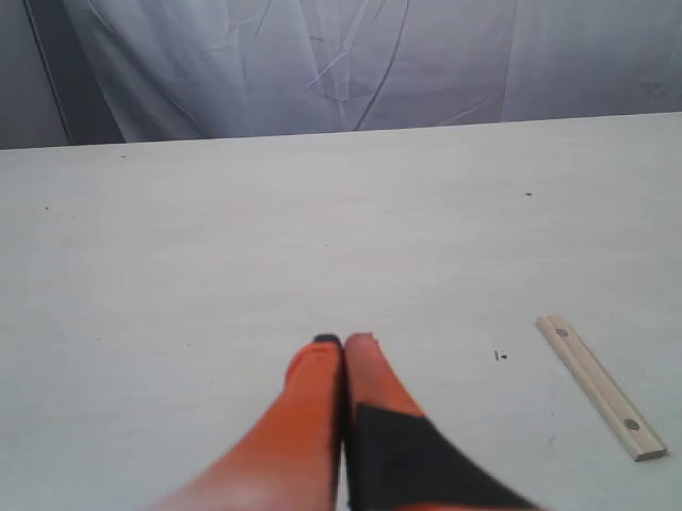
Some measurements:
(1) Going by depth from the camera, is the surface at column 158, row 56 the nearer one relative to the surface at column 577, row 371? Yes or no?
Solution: no
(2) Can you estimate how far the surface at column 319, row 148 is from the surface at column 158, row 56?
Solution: 13.3 in
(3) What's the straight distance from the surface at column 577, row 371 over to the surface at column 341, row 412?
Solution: 11.5 in
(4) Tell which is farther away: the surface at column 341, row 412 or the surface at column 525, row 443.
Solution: the surface at column 525, row 443
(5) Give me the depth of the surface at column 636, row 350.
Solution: 14.1 in
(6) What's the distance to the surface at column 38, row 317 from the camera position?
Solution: 15.5 in
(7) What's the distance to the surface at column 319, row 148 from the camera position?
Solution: 25.3 in
